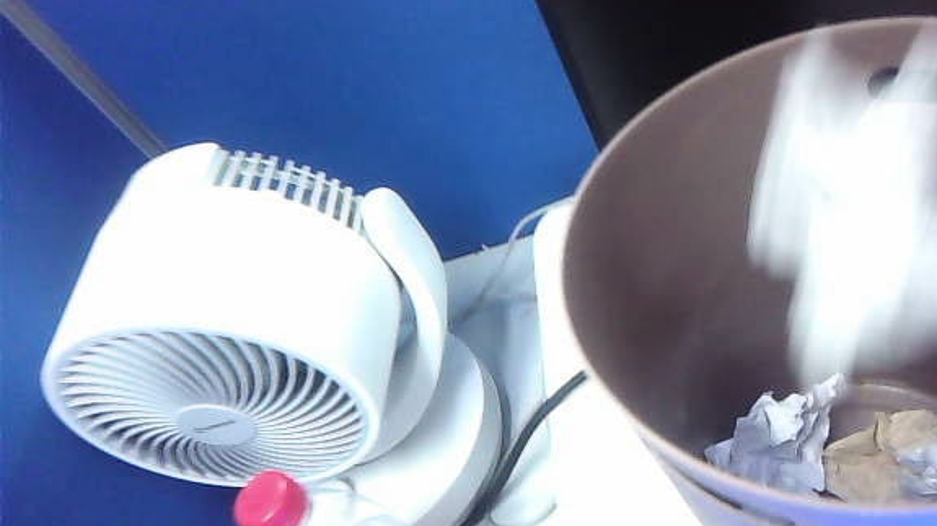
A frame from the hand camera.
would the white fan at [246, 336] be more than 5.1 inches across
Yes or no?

Yes

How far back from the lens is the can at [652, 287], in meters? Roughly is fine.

0.35 meters

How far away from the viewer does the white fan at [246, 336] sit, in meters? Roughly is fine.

0.41 meters

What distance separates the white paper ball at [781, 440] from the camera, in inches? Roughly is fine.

16 inches

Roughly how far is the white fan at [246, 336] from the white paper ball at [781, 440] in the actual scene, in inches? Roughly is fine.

12 inches

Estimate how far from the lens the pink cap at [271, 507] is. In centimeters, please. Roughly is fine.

37 centimeters

